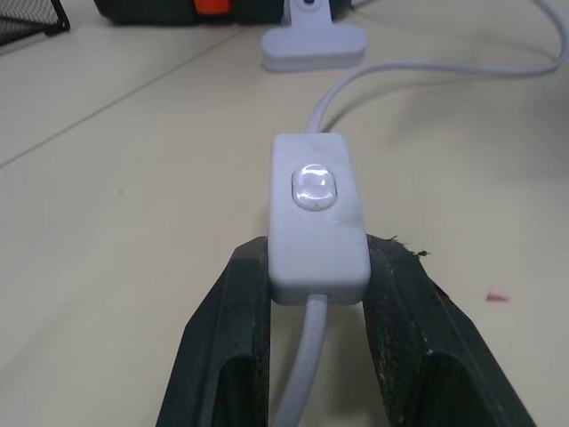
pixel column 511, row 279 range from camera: 11.6 cm
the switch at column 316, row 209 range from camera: 8.6 cm
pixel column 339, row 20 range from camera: 31.4 cm
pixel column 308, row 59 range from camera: 23.8 cm
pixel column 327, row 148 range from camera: 10.2 cm
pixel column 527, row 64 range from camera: 22.6 cm
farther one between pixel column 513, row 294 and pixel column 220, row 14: pixel column 220, row 14
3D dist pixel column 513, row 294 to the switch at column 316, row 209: 7.7 cm
